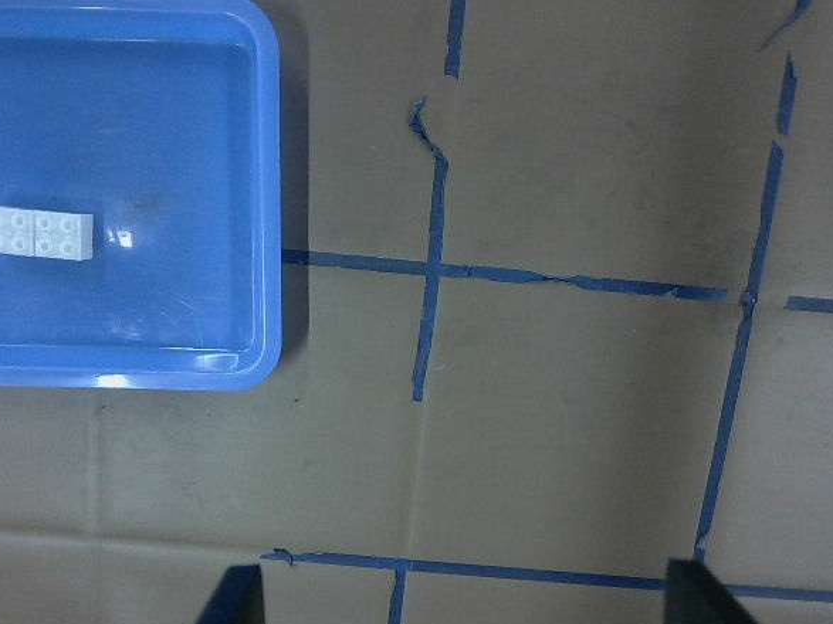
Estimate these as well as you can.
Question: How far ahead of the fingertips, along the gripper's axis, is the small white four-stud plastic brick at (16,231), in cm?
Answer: Approx. 30.6 centimetres.

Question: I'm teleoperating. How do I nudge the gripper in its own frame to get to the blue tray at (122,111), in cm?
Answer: 21.5 centimetres left, 18.9 centimetres up, 31.7 centimetres forward.

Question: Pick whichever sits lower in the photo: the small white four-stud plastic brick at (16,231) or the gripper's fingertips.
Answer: The gripper's fingertips.

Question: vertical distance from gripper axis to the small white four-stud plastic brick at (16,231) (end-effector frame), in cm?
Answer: 10.5 centimetres up.

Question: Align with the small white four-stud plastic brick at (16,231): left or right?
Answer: Left.

